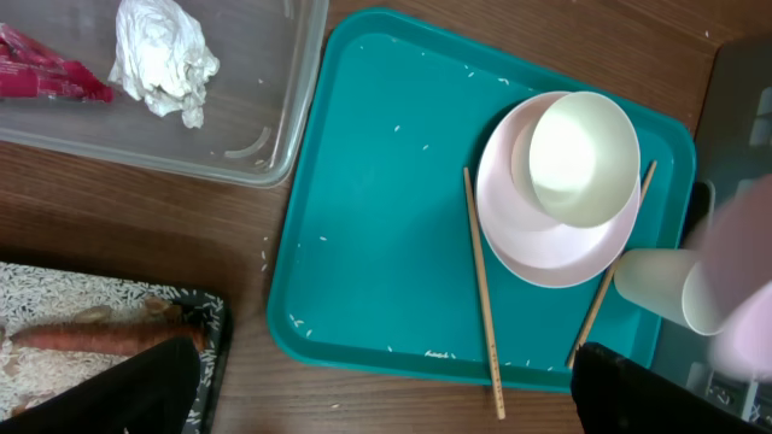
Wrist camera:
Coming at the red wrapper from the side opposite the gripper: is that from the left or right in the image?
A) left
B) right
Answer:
A
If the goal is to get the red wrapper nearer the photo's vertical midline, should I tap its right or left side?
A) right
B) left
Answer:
B
